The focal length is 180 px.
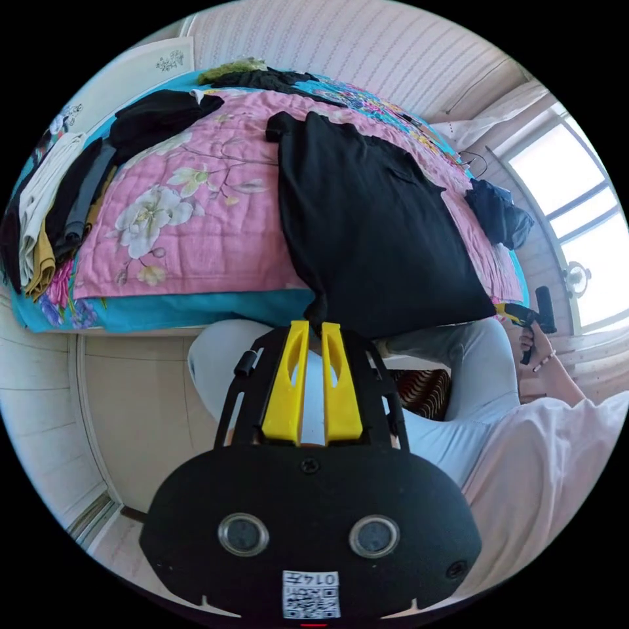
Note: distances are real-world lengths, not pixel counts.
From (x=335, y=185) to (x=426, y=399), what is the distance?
67.9 cm

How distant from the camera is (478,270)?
583 mm

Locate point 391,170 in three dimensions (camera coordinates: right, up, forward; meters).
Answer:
(0.263, 0.534, 0.495)

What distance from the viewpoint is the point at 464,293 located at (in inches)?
20.29

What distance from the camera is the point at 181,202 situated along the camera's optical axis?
0.861 ft

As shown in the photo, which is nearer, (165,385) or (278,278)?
(278,278)

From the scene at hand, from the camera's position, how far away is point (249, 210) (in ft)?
1.028

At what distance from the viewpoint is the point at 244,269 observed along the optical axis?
0.981 feet

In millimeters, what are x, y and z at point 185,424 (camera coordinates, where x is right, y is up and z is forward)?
(-737, -577, 771)

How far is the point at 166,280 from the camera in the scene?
0.837ft

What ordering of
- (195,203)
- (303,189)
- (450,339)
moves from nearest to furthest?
(195,203)
(303,189)
(450,339)

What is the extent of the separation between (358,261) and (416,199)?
16.12 inches

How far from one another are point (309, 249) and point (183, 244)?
0.785 feet

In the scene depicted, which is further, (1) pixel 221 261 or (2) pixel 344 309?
(2) pixel 344 309

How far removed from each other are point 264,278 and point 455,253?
63.2 cm

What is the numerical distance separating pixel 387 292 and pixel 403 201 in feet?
1.103

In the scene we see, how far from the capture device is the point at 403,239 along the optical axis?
435 millimetres

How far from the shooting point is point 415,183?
20.93 inches

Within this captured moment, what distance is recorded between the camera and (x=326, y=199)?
36.8cm

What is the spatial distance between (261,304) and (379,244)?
306 millimetres

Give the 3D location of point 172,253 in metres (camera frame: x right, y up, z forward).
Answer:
(-0.260, 0.121, 0.257)

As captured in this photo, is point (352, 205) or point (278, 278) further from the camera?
point (352, 205)

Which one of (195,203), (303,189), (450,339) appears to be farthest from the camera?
(450,339)
